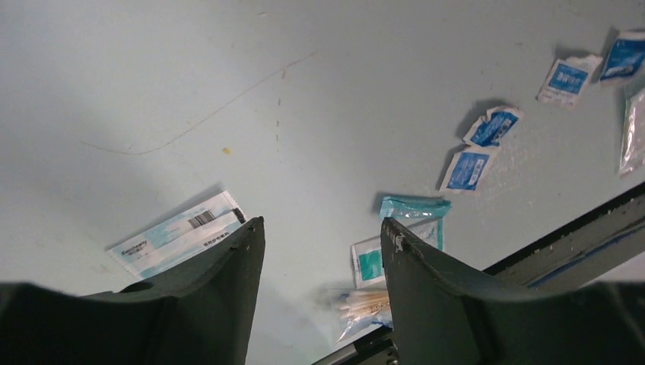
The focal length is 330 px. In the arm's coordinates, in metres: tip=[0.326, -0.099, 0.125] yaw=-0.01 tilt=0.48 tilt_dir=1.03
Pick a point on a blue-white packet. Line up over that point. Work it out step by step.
Blue-white packet: pixel (484, 134)
Spot straight below the gripper: (284, 143)
Gap right in the picture ~ 0.178 m
Gap up in the picture ~ -0.008 m, ignoring height (the point only appears above the landing spot because of the viewpoint)
Picture right, in the arm's axes = (cos(yaw), sin(yaw)) = (cos(-0.01), sin(-0.01)) = (1.000, -0.010)
Picture up, in the arm's axes = (-sin(yaw), cos(yaw)) = (0.010, 1.000)
Move = gap right * picture right + gap up * picture up = 0.178 * (1.000, -0.010) + (-0.008) * (0.010, 1.000) = (0.178, -0.010) m
Target = tip + move = (0.326, -0.099) + (0.178, -0.010) = (0.504, -0.109) m
Length of the move = sqrt(0.178**2 + (-0.010)**2) = 0.178 m
Already lined up (within 0.02 m)? 0.178 >= 0.02, so no
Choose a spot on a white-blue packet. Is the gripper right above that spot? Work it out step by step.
White-blue packet: pixel (468, 167)
Spot straight below the gripper: (284, 143)
Gap right in the picture ~ 0.171 m
Gap up in the picture ~ -0.040 m
Picture right, in the arm's axes = (cos(yaw), sin(yaw)) = (cos(-0.01), sin(-0.01)) = (1.000, -0.010)
Picture up, in the arm's axes = (-sin(yaw), cos(yaw)) = (0.010, 1.000)
Move = gap right * picture right + gap up * picture up = 0.171 * (1.000, -0.010) + (-0.040) * (0.010, 1.000) = (0.171, -0.042) m
Target = tip + move = (0.326, -0.099) + (0.171, -0.042) = (0.497, -0.141) m
Length of the move = sqrt(0.171**2 + (-0.042)**2) = 0.176 m
Lined up (within 0.02 m)? 0.176 >= 0.02, so no
